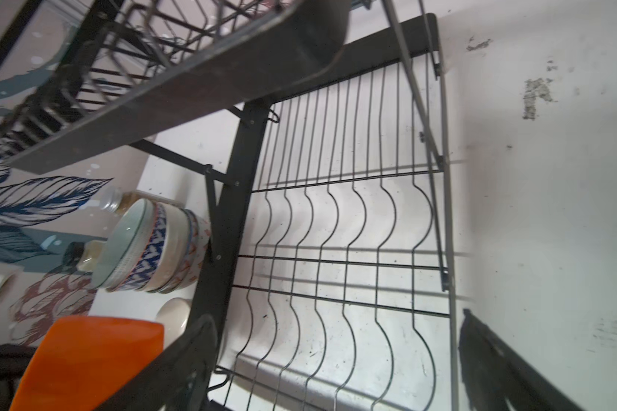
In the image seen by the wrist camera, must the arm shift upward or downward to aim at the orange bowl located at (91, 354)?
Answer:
down
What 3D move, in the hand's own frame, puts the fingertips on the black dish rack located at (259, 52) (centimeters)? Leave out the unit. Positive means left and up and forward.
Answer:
[+1.9, +8.7, +0.9]
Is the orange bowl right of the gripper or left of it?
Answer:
left
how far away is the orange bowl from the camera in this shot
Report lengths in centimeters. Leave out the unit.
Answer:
19.8
